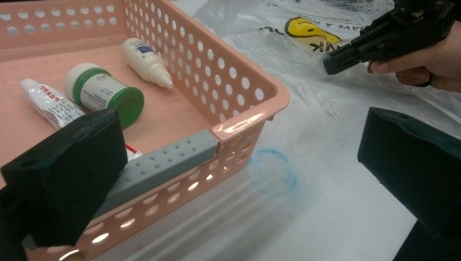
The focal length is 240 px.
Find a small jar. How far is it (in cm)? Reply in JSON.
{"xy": [94, 89], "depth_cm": 19.2}
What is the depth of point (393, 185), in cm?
7.5
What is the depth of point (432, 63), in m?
0.273
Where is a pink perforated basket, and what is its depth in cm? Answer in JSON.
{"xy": [60, 34], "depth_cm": 28.2}
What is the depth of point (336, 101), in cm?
30.3
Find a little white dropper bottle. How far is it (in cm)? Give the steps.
Position in the image: (142, 59)
Endpoints: (138, 74), (158, 54)
Apparent size = sqrt((158 - 138)^2 + (74 - 54)^2) = 28 px
True size: about 3.0 cm
Distance from the camera = focal length * true size / apparent size = 240 * 3.0 / 28 = 25.7 cm
